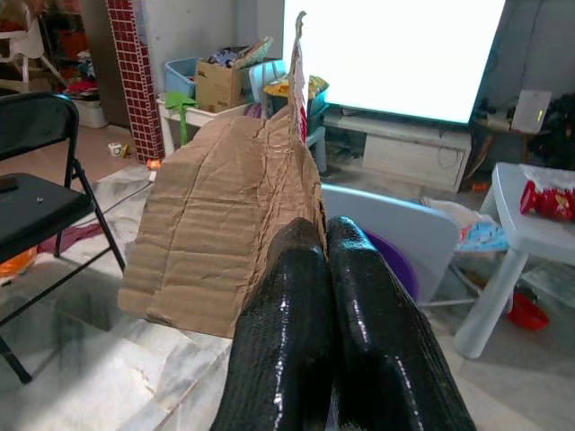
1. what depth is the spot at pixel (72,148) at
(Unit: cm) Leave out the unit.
113.3
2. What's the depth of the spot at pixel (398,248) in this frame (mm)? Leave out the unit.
704
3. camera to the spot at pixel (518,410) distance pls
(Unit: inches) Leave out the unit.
39.7
